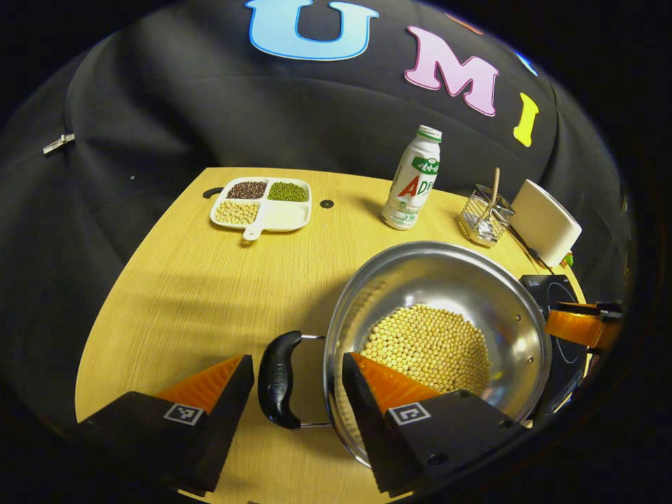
range to the steel pot at (x=444, y=280):
25.6 centimeters
deeper object, the surface at (x=303, y=102) vs the surface at (x=412, y=188):
the surface at (x=303, y=102)
the surface at (x=428, y=173) camera depth:
30.8 centimeters
the surface at (x=171, y=235) camera distance:
27.0 centimeters
estimated depth of the surface at (x=214, y=403):
6.9 centimeters
